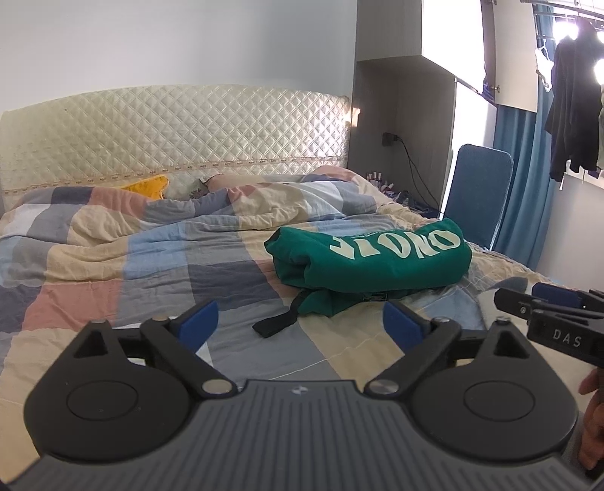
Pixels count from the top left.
real distance the checked quilt at (132, 260) to the quilted headboard at (177, 128) (mm): 709
real distance pixel (383, 422) to the blue chair at (476, 189) (mm): 1637
real distance the black strap at (277, 322) to pixel (150, 186) (mm): 871
real distance pixel (436, 51) to pixel (87, 123) (mm): 1726
real distance pixel (404, 332) to pixel (68, 310) (mm): 637
camera depth of the checked quilt at (132, 260) (mm): 645
